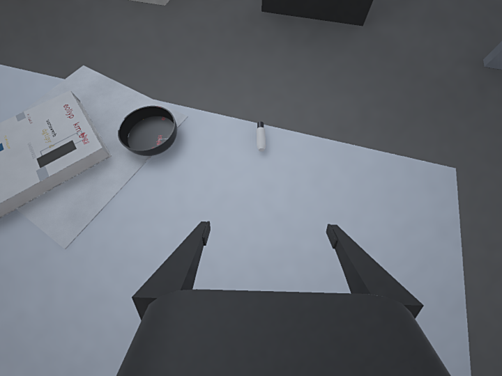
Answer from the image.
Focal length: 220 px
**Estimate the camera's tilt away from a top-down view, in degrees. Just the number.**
25

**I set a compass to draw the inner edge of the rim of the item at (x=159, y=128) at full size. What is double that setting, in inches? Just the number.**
3

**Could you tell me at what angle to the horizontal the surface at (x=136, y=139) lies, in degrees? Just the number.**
0

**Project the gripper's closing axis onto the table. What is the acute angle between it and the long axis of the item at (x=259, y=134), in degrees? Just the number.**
88

